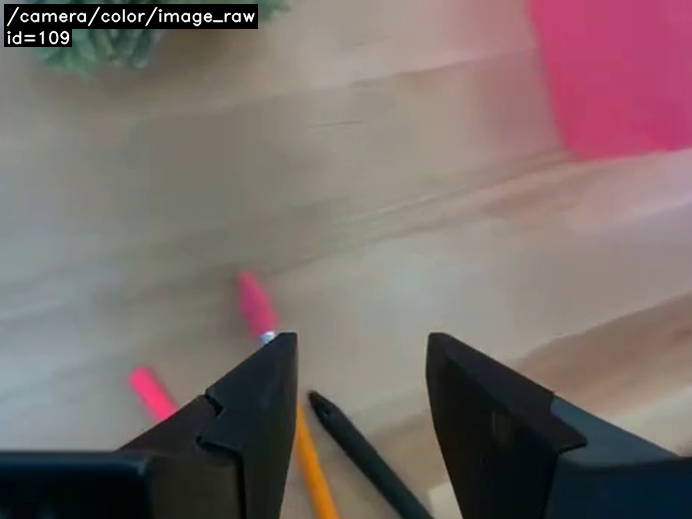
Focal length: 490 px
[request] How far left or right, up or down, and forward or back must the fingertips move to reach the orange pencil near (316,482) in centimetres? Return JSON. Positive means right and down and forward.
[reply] {"right_cm": -1.5, "down_cm": 9.4, "forward_cm": 6.3}
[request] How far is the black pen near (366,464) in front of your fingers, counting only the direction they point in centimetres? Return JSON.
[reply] {"result_cm": 6.8}
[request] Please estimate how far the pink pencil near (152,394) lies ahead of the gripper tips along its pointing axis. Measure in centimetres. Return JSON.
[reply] {"result_cm": 6.5}
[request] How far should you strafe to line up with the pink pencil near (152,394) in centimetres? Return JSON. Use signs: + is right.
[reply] {"right_cm": -7.8}
